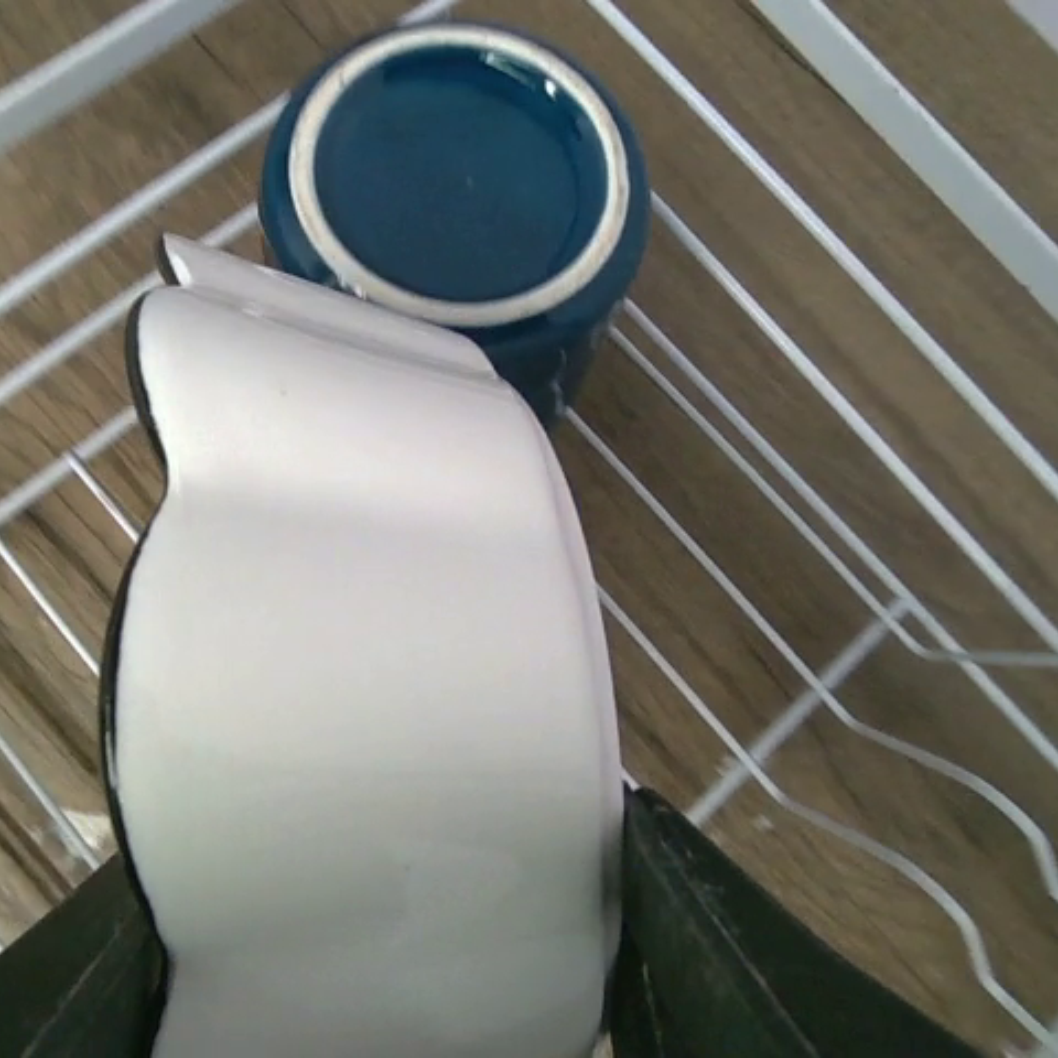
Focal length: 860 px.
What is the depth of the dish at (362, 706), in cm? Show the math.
True size: about 4.7 cm
Opposite edges: (106, 646), (605, 646)
Size in pixels = 605 - 106 = 499 px
Distance = focal length * true size / size in pixels = 860 * 4.7 / 499 = 8.1 cm
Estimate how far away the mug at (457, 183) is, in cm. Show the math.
True size: about 8.0 cm
Opposite edges: (297, 89), (628, 283)
Size in pixels = sqrt((628 - 297)^2 + (283 - 89)^2) = 384 px
Distance = focal length * true size / size in pixels = 860 * 8.0 / 384 = 17.9 cm
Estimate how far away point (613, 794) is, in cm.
8.4
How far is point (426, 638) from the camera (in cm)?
7.8
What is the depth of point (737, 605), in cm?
26.9
